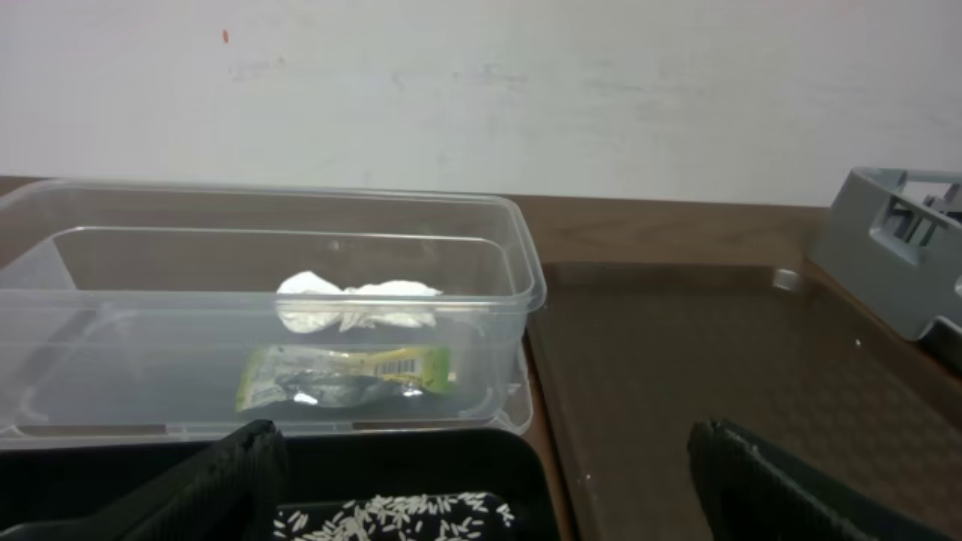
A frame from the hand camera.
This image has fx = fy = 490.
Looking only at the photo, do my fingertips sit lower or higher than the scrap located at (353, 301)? Lower
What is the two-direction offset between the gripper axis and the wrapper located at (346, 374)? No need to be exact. Left 0.08 m; down 0.11 m
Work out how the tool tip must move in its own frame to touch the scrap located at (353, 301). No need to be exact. Left 0.07 m; down 0.05 m; forward 0.14 m
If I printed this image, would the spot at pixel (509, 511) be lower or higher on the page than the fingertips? Lower
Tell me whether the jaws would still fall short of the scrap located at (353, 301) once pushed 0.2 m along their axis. No
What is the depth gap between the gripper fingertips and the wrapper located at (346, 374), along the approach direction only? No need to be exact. 0.16 m
